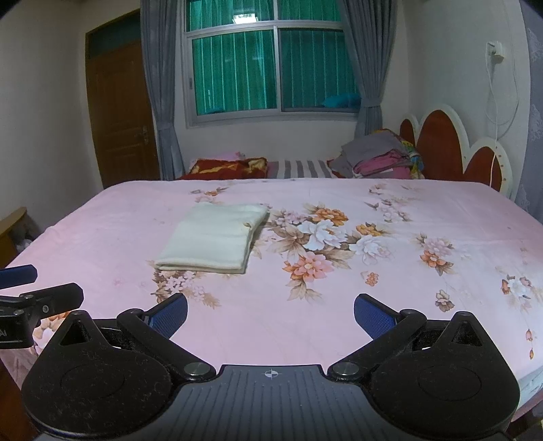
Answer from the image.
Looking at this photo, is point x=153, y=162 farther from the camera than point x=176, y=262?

yep

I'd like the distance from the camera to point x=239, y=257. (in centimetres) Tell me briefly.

Roughly 46.4 cm from the viewpoint.

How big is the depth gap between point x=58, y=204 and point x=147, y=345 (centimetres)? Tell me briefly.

Looks like 175.5 cm.

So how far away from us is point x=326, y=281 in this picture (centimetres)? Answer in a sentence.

The depth is 42.2 cm.

